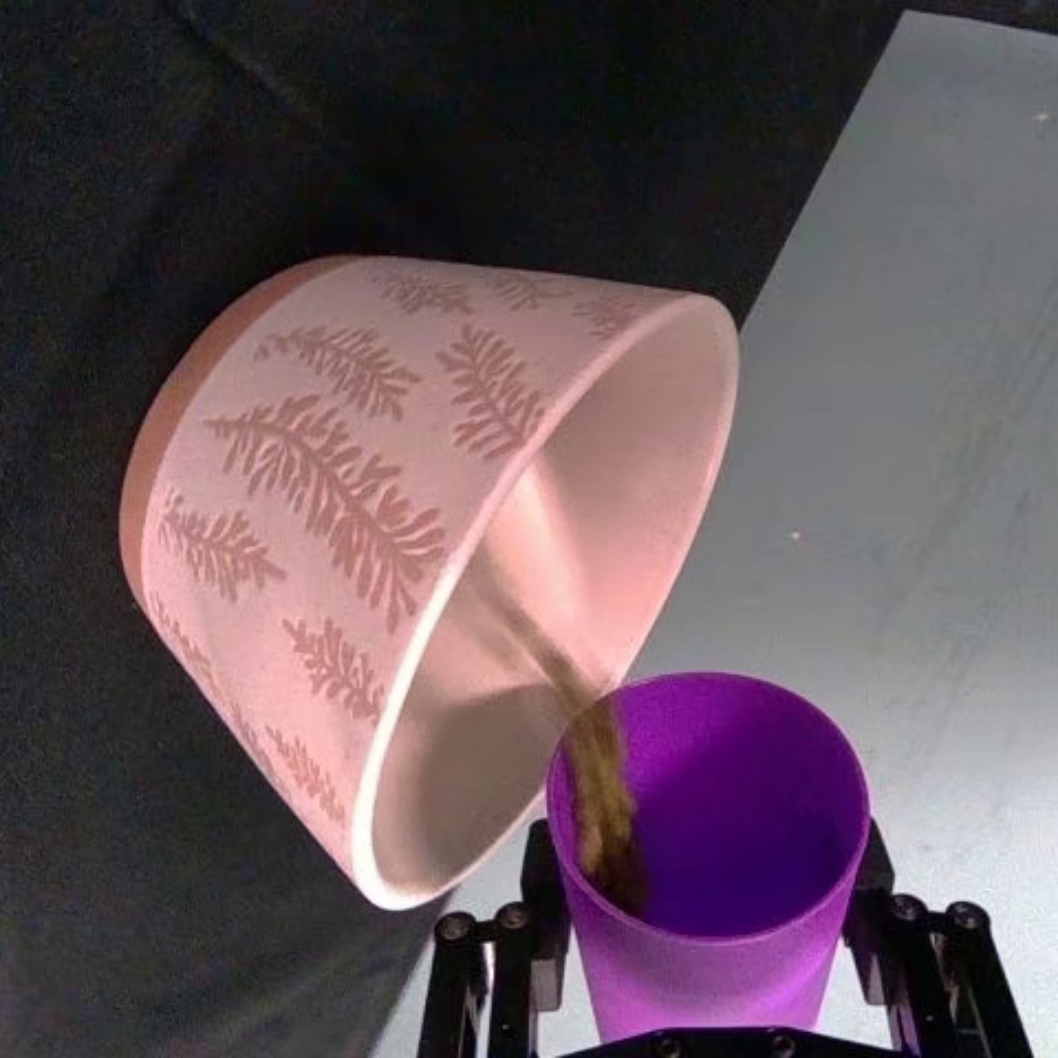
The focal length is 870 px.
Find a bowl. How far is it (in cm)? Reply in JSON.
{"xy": [314, 486], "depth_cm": 13.2}
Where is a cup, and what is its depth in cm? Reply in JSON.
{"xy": [710, 860], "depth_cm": 16.9}
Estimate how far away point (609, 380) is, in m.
0.211
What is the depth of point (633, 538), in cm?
23.7
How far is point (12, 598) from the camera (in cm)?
15.0
